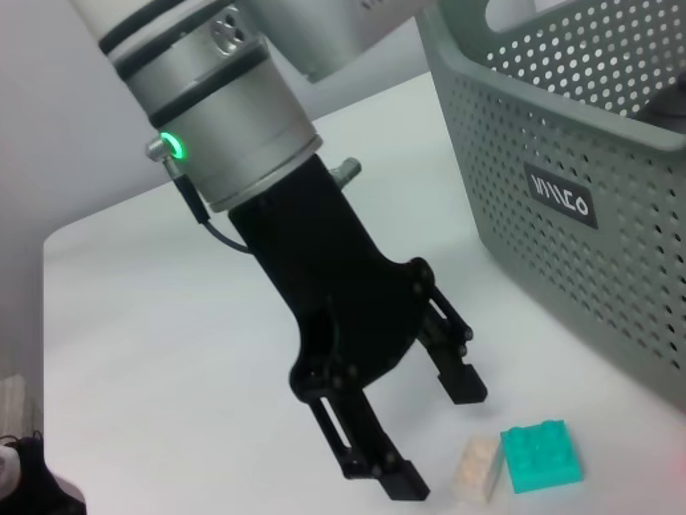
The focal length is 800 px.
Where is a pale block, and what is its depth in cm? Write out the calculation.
Pixel: (475, 467)
Edge pixels: (459, 461), (498, 474)
Size in the image = √((498 - 459)² + (474 - 461)²) = 41 px
Actual size ≈ 1.9 cm
Depth = focal length · actual size / size in the image = 800 · 1.9 / 41 = 37.1 cm
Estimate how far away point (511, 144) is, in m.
0.42
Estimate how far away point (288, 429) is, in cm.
46.6
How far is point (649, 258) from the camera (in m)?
0.34
